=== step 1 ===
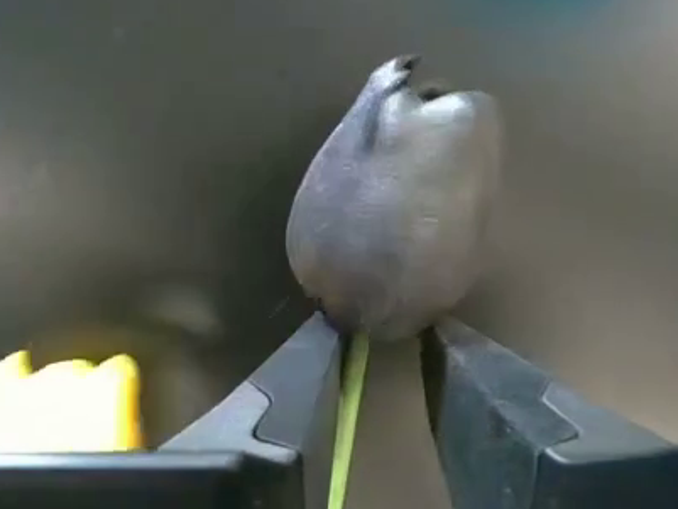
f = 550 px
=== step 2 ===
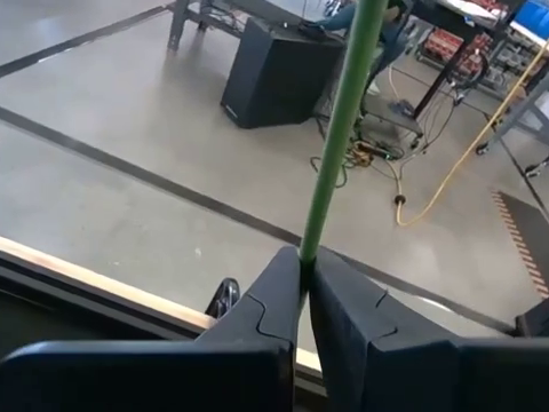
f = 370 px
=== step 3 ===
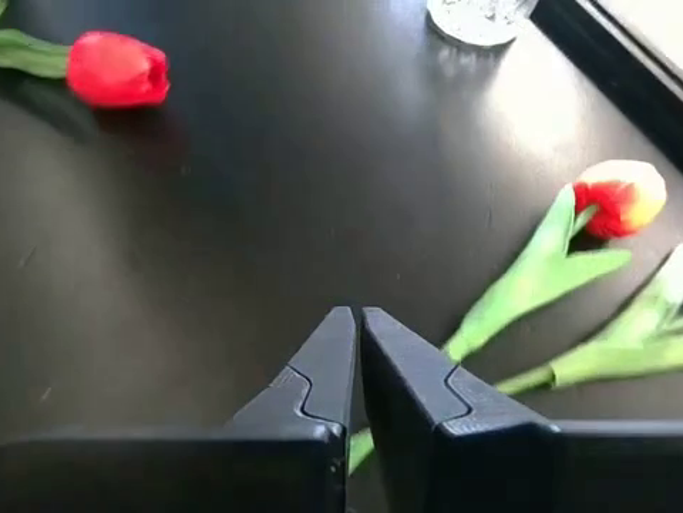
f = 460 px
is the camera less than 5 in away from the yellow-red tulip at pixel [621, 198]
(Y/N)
N
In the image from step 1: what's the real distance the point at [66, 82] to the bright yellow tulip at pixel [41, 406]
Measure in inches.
2.7 in
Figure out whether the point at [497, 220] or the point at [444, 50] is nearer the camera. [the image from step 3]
The point at [497, 220]
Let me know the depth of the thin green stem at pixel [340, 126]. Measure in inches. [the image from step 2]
3.3 in
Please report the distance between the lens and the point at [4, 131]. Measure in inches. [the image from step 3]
8.4 in
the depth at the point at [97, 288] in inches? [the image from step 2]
11.7 in
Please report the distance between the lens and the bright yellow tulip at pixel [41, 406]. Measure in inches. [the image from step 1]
3.9 in
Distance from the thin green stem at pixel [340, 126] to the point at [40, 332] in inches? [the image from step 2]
11.3 in
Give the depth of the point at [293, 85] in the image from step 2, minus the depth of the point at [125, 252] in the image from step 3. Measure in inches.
78.0 in
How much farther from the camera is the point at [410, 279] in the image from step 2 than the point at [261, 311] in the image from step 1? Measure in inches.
65.0 in
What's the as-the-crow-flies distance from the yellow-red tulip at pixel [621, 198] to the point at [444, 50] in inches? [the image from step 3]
5.4 in
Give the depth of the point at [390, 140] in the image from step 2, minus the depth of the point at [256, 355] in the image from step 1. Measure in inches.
105.2 in
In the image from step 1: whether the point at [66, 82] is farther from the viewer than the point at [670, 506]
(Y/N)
Y
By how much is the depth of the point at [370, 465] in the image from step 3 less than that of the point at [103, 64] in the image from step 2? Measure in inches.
77.6 in
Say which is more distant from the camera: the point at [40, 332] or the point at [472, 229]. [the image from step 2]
The point at [472, 229]
